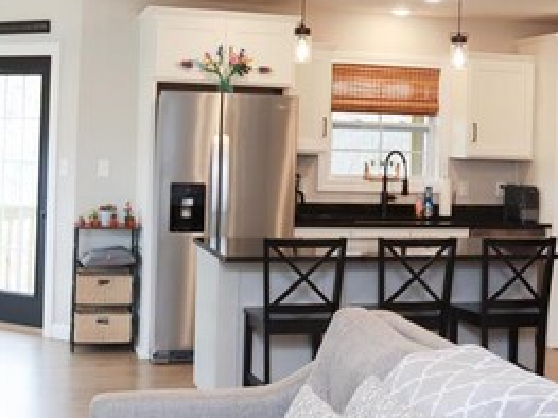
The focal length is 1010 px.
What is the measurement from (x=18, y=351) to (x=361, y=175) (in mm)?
2712

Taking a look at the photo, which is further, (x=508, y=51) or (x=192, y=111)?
(x=508, y=51)

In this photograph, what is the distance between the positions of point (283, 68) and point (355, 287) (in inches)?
84.4

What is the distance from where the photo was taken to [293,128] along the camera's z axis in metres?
6.54

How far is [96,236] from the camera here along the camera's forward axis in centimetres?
716

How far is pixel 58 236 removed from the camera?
7387mm

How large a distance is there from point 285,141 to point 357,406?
13.6ft

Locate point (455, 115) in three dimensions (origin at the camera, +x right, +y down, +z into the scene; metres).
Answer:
(1.32, -0.70, 7.47)

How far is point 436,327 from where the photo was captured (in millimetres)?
5009

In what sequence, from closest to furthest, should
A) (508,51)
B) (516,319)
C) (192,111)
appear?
(516,319) → (192,111) → (508,51)

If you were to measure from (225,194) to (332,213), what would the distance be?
1126 millimetres

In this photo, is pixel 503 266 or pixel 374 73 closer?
pixel 503 266

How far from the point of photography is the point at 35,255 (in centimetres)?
762

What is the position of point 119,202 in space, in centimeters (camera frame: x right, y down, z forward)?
(-114, -5, 732)

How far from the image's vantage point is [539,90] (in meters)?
7.41

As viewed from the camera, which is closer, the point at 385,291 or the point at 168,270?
the point at 385,291

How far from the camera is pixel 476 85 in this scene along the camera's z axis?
741 cm

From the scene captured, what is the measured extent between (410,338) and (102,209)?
450cm

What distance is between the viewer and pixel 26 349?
22.8 ft

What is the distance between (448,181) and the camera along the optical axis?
24.8ft

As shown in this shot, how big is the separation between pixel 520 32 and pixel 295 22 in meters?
1.97

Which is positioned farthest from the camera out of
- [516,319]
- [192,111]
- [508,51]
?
[508,51]

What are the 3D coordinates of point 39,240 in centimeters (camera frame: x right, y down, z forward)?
(-177, 23, 758)
